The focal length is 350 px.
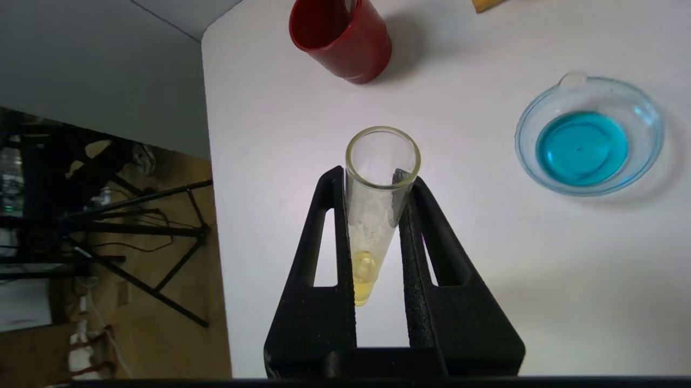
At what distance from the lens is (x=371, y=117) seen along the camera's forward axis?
393 mm

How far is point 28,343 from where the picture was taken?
1909mm

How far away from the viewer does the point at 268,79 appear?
488mm

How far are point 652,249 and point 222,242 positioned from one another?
0.458 metres

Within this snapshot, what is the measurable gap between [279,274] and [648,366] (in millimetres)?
345

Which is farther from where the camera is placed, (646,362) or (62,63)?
(62,63)

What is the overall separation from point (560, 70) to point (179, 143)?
937mm

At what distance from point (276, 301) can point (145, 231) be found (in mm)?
1231

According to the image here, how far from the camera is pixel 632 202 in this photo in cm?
26.3

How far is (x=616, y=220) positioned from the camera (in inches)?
10.51

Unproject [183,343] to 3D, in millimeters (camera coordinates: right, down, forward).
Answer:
(-756, 725, 1651)

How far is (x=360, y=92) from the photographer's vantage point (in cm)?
40.6

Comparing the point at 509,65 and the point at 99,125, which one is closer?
the point at 509,65

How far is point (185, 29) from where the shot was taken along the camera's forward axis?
57.7cm

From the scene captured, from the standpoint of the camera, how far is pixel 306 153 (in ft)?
1.418

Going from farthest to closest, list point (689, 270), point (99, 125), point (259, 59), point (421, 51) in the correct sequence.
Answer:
point (99, 125) → point (259, 59) → point (421, 51) → point (689, 270)

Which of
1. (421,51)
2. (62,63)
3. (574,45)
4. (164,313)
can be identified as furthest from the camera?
(164,313)

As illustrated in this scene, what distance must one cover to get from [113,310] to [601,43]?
98.01 inches

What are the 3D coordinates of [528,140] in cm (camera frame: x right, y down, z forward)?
(15.9, -4.4, 29.6)

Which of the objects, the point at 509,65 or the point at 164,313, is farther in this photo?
the point at 164,313

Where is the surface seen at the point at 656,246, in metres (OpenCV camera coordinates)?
(0.230, 0.040, 0.253)

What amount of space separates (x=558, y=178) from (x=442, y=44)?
178mm

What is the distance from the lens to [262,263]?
441 mm
